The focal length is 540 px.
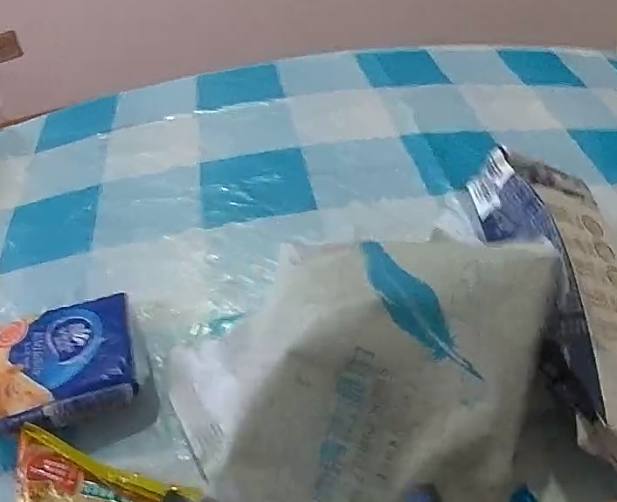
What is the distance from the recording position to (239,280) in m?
0.231

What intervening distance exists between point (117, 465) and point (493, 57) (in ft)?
1.232

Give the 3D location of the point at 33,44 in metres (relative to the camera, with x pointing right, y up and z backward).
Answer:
(-0.757, 0.627, -1.308)

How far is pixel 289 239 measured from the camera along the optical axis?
24.7 cm

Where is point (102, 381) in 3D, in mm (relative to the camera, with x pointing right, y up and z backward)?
(-74, -45, -178)

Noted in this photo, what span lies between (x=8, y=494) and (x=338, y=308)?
146 mm

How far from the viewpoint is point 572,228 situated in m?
0.192

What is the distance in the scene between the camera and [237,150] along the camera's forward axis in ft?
0.979

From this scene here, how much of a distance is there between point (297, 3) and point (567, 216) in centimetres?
126.4

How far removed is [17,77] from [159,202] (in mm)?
1446

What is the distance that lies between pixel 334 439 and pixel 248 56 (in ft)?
4.637

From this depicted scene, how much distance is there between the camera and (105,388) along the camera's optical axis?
0.581ft

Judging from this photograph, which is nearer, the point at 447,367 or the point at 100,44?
the point at 447,367

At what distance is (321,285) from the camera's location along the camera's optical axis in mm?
140

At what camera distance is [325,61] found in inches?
14.66

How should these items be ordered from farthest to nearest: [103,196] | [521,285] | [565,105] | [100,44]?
1. [100,44]
2. [565,105]
3. [103,196]
4. [521,285]

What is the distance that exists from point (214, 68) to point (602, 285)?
1398 mm

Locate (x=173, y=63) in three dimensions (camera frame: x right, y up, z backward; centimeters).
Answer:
(-36.3, 53.3, -139.8)

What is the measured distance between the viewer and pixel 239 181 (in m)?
0.279

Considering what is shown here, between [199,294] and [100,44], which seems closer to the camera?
[199,294]

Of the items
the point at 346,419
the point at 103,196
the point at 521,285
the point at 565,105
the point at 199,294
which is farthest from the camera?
the point at 565,105

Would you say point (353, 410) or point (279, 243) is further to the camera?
point (279, 243)

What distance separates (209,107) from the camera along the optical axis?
0.336 metres
